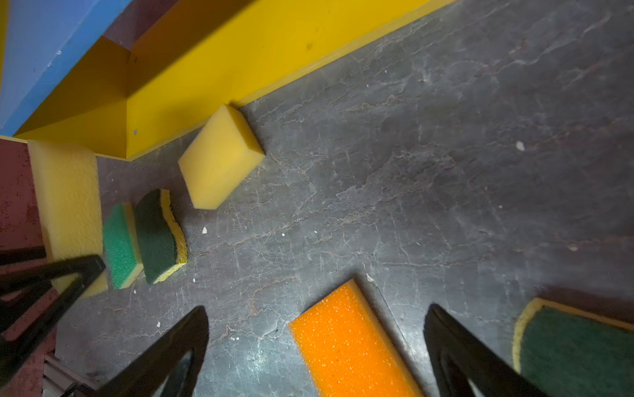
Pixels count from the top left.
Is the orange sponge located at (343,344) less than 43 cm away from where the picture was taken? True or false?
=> true
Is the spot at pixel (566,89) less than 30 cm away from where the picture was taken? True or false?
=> true
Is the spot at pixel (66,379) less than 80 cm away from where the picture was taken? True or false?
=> true
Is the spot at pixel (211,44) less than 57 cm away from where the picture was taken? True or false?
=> true
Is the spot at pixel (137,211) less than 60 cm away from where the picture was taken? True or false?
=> true
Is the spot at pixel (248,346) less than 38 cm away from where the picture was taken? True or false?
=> true
